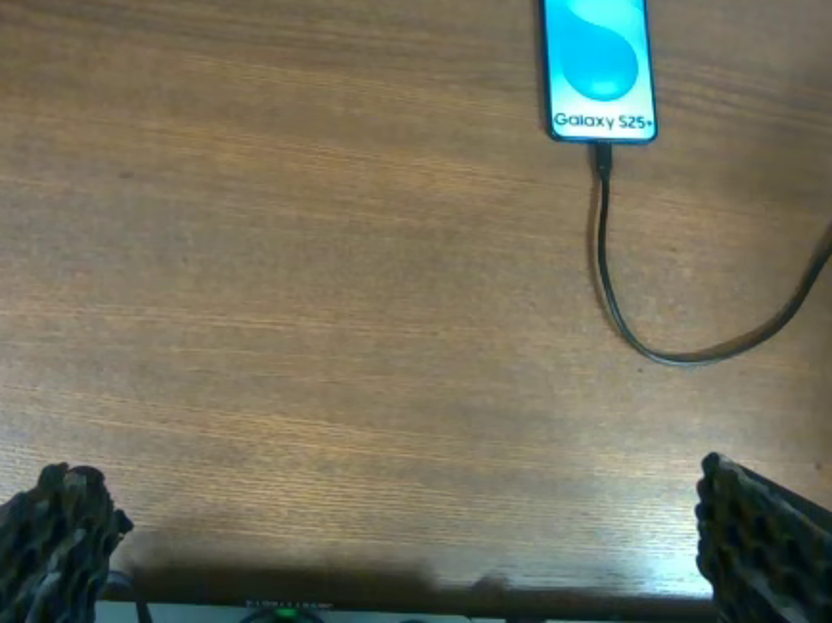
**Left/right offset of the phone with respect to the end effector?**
right: 12.7 cm

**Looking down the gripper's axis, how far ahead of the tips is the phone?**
39.7 cm

